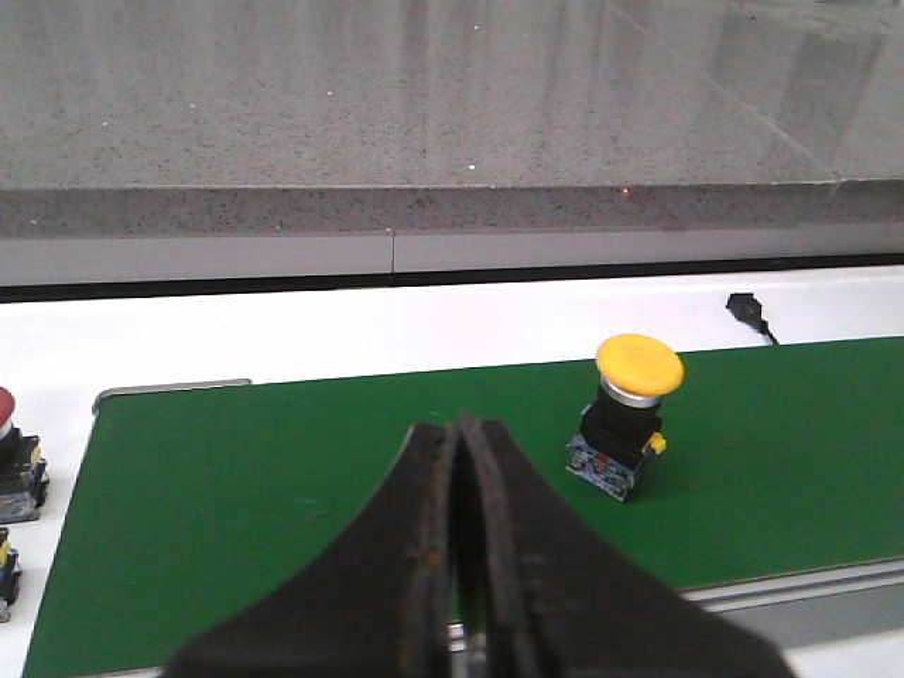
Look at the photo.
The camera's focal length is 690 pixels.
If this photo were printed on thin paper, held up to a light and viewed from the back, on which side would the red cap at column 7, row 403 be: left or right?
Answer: right
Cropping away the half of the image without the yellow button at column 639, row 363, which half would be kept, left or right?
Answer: right
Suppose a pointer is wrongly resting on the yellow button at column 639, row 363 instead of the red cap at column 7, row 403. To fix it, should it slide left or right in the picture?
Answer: left
